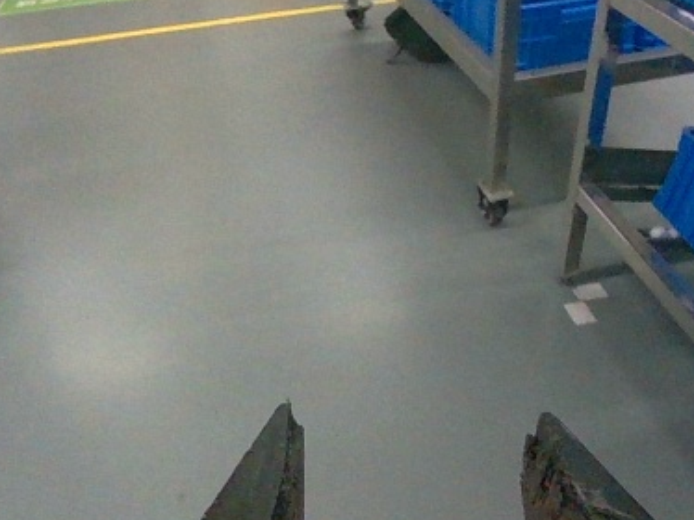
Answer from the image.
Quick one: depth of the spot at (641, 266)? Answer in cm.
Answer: That's 133.5cm.
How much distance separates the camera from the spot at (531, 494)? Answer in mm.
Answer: About 90mm from the camera.
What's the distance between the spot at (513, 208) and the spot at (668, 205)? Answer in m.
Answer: ~0.564m
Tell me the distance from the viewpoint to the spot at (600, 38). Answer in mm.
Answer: I'd estimate 1356mm.
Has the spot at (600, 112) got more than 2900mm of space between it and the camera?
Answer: no
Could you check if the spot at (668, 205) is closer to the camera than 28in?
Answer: no
